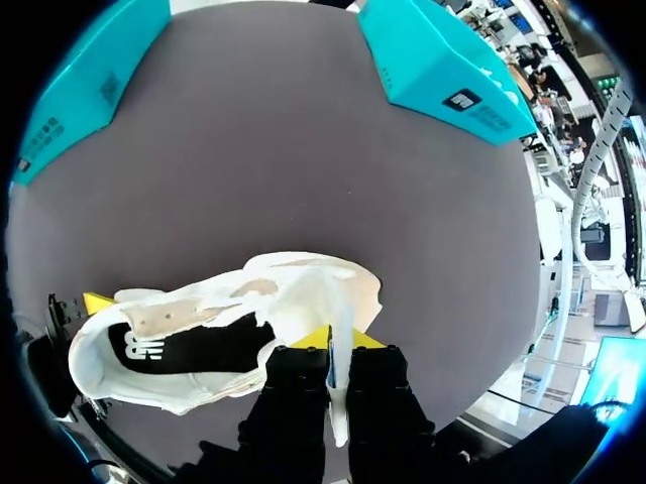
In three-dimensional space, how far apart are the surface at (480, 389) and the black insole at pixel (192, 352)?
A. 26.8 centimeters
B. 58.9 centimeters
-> B. 58.9 centimeters
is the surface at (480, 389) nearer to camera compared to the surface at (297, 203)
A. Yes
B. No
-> B. No
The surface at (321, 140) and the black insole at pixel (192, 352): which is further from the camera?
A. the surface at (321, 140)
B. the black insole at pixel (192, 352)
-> A. the surface at (321, 140)
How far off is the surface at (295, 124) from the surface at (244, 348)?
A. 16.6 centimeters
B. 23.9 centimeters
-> B. 23.9 centimeters
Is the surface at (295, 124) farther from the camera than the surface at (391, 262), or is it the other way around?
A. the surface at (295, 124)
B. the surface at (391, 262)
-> B. the surface at (391, 262)
